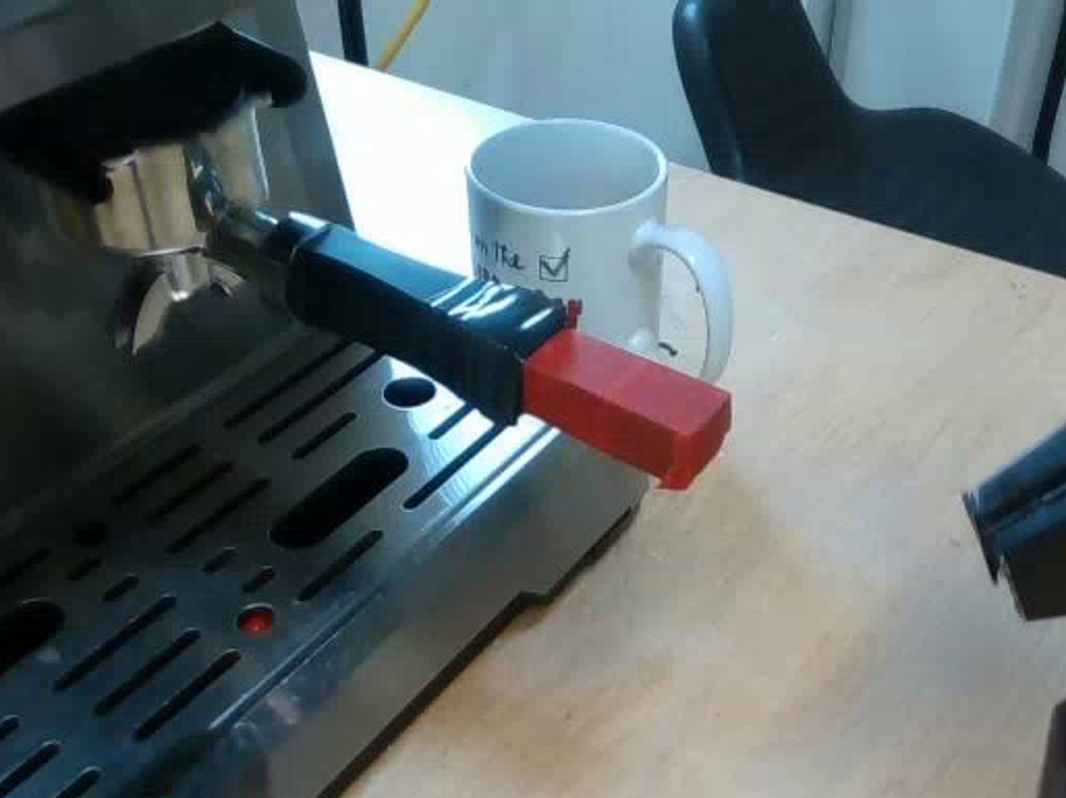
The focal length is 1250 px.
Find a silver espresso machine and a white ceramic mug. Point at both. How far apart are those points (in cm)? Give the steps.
Silver espresso machine: pixel (222, 517), depth ≈ 40.2 cm
White ceramic mug: pixel (550, 229), depth ≈ 47.9 cm
Gap in the image plane ≈ 14.9 cm
Depth gap = 47.9 - 40.2 = 7.7 cm
Total distance = √(gap in the image plane² + depth gap²) = √(14.9² + 7.7²) = 16.8 cm
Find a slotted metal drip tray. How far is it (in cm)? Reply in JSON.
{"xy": [328, 529], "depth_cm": 41.0}
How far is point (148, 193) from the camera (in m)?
0.32
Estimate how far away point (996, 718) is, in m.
0.42
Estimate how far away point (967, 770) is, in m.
0.40
